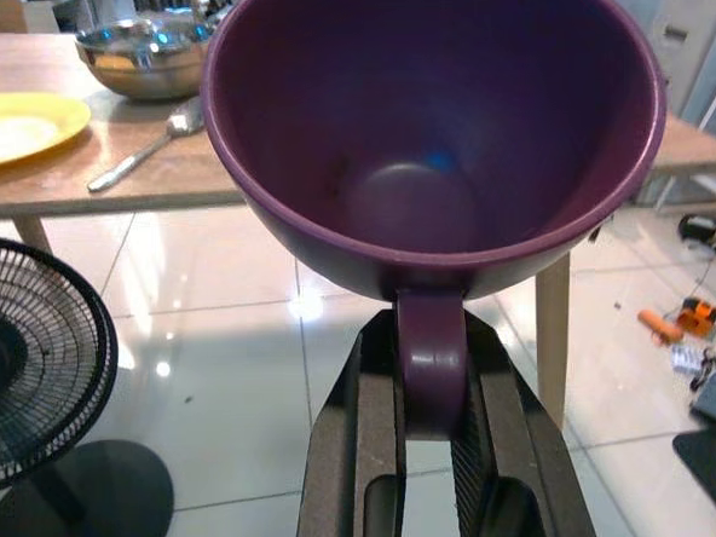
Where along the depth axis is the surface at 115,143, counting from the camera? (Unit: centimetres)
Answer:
It's 47.9 cm away.
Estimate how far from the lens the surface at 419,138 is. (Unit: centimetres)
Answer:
Looks like 15.7 cm.
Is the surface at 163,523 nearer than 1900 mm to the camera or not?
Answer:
yes
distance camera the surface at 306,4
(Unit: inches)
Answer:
Maybe 4.4 in.
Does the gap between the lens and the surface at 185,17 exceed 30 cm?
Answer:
yes
